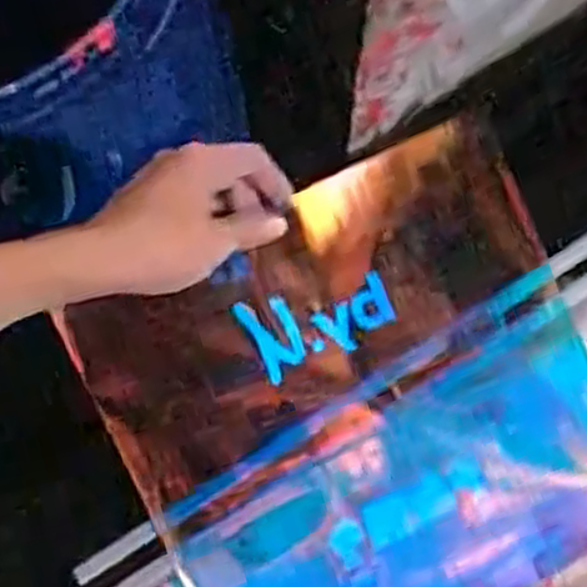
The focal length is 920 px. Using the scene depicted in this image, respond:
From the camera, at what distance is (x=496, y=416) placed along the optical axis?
61.7 centimetres

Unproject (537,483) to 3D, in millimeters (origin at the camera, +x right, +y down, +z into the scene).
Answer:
(166, 129, 613)

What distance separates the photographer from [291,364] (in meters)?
0.59

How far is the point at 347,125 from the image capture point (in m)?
0.95

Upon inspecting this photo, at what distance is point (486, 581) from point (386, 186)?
267mm

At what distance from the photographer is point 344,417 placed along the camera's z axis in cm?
60.1

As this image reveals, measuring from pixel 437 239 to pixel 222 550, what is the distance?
24.8 centimetres

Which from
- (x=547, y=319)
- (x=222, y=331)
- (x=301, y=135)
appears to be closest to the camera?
(x=222, y=331)

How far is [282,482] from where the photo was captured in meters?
0.60

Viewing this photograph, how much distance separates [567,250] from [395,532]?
230 millimetres

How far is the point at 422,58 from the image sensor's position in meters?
0.94

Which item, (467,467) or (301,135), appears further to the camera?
(301,135)

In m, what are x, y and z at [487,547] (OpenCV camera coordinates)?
(0.129, 0.169, 0.599)

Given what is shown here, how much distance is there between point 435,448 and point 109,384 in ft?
0.72

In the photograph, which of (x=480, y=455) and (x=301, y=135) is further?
(x=301, y=135)

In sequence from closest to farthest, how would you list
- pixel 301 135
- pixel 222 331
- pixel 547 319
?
1. pixel 222 331
2. pixel 547 319
3. pixel 301 135

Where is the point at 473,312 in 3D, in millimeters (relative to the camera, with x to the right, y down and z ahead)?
(123, 13, 621)

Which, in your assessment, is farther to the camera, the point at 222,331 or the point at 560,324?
the point at 560,324

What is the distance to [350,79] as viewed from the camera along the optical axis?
0.88 meters

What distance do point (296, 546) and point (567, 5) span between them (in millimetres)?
753

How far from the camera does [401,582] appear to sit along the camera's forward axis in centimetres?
59.1

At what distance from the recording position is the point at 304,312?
1.925 feet

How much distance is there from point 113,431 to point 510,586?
0.28 meters
